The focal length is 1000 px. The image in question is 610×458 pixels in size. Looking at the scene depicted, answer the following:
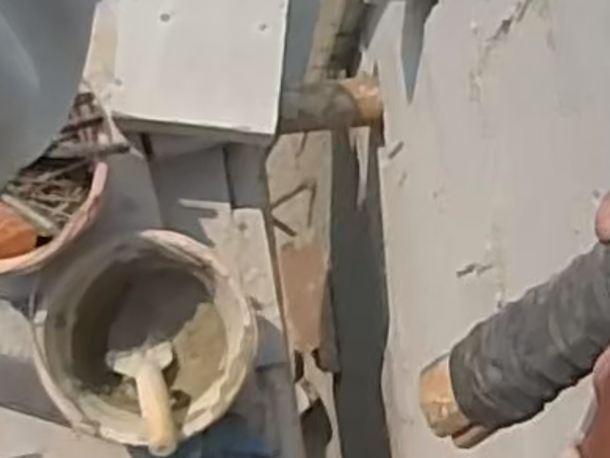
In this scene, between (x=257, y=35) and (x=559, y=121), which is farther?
(x=257, y=35)

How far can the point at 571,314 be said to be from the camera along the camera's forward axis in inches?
13.19

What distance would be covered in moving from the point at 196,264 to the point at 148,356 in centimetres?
13.4

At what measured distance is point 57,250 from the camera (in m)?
1.136

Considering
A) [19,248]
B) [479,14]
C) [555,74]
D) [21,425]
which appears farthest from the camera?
[21,425]

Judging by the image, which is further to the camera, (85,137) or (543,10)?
(85,137)

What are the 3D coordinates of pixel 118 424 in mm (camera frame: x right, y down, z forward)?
(-222, 232, 1196)

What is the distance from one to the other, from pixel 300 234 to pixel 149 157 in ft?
5.544

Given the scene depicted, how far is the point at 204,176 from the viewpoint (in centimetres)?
135.6

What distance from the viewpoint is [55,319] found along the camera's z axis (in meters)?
1.202

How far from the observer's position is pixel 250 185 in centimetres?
138.0

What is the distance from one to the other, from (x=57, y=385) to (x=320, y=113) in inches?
22.41

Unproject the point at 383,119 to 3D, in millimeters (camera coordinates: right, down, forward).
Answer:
(115, -160, 1470)

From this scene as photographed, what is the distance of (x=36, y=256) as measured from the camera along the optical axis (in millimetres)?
1106

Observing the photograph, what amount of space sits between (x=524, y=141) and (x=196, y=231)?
649 millimetres

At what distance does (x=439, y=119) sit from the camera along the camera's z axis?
111.3 cm

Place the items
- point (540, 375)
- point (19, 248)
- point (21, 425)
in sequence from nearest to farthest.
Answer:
point (540, 375) → point (19, 248) → point (21, 425)

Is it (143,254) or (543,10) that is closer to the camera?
(543,10)

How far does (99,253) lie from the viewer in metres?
1.221

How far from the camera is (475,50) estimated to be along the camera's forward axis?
91.4 cm

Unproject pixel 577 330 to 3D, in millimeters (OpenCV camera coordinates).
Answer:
(92, 34, 334)

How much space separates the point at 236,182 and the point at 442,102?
14.98 inches

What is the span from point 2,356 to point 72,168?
0.872 ft
